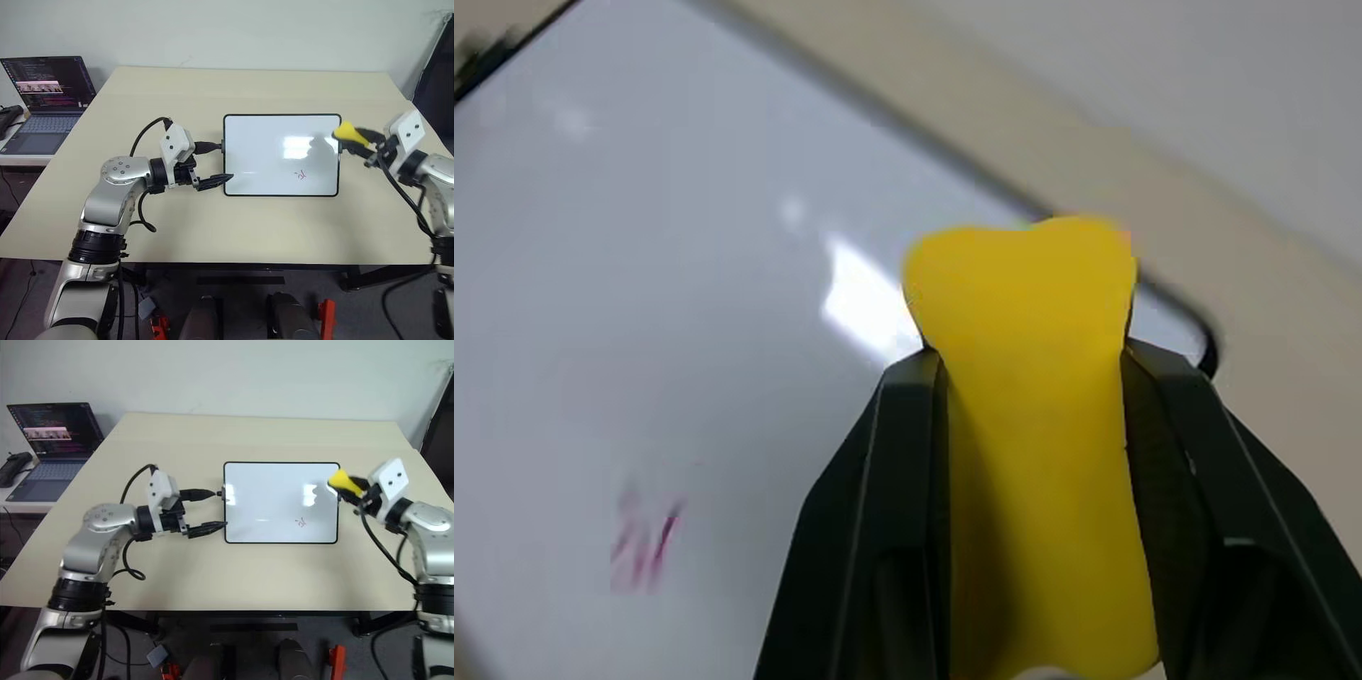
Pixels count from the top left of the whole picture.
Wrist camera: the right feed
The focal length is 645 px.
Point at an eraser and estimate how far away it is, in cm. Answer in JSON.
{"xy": [1032, 439], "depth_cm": 8.9}
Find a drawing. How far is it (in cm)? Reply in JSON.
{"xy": [646, 538], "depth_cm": 18.2}
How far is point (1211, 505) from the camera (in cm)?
6.3
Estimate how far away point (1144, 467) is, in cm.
8.1
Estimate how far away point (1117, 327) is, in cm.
9.5
